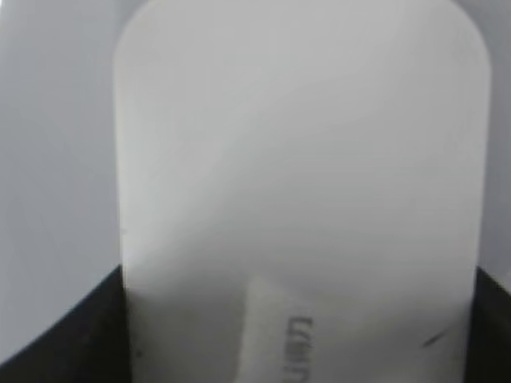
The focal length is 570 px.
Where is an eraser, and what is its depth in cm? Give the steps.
Location: (298, 173)
Endpoints: (121, 230), (479, 230)
Apparent size = 479 - 121 = 358 px
Physical size ≈ 6.0 cm
Distance = focal length · physical size / apparent size = 570 · 6.0 / 358 = 9.6 cm
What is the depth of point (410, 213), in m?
0.10
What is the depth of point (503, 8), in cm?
11.9
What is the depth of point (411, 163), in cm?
9.4
